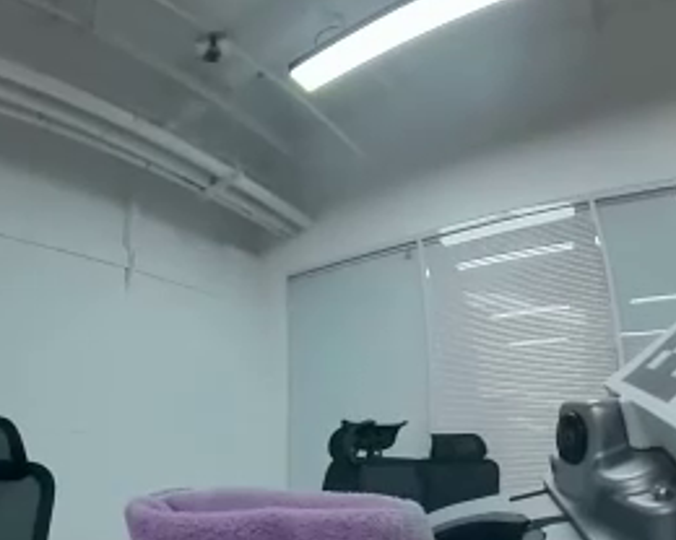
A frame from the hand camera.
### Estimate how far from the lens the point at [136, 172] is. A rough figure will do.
About 2.6 metres.

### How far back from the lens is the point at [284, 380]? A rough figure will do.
About 3.0 metres.

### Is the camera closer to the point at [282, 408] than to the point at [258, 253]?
Yep.

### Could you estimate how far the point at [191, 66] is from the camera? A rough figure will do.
About 2.5 metres.

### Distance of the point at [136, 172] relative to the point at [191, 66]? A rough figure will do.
About 0.8 metres.

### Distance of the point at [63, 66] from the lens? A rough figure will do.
About 2.0 metres.

